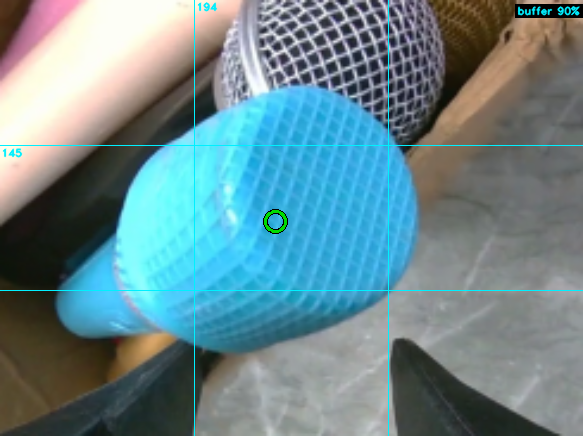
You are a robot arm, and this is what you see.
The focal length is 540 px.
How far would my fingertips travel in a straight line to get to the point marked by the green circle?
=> about 2.5 inches
